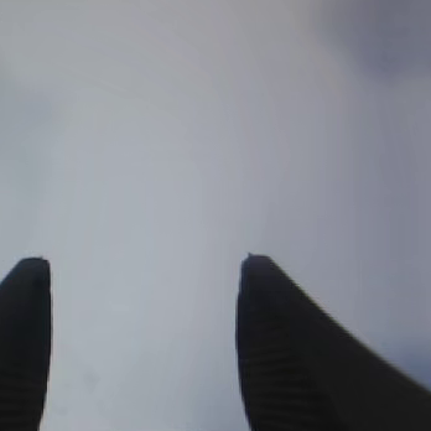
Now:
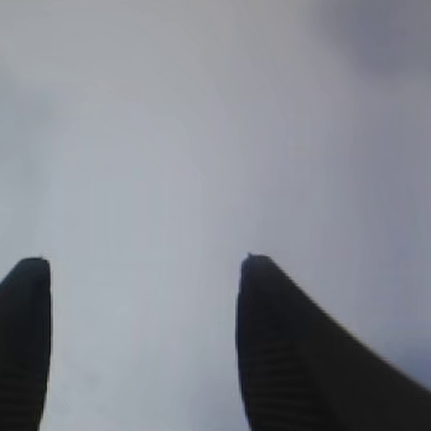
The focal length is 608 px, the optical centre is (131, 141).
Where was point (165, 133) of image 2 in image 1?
[165, 133]
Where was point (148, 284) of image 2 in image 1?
[148, 284]
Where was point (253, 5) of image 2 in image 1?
[253, 5]
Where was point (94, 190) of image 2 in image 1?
[94, 190]
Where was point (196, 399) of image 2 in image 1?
[196, 399]
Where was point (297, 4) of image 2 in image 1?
[297, 4]
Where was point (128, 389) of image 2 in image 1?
[128, 389]
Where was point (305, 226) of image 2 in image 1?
[305, 226]
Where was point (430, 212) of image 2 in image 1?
[430, 212]
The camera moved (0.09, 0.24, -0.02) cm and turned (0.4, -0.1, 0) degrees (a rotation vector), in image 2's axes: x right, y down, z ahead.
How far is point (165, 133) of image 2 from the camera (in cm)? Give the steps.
In image 1: (165, 133)
Lens distortion: small
Corrected for the turn = (165, 133) rotated by (-0.4, 0.1, 0) degrees = (166, 137)
Disparity in y = 137 - 133 = 4 px, too small to triangulate
Depth by eye ≈ 36.0 cm
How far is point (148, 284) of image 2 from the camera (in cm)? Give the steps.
In image 1: (148, 284)
Lens distortion: small
Corrected for the turn = (148, 284) rotated by (-0.4, 0.1, 0) degrees = (149, 288)
Disparity in y = 288 - 284 = 4 px, too small to triangulate
Depth by eye ≈ 35.6 cm
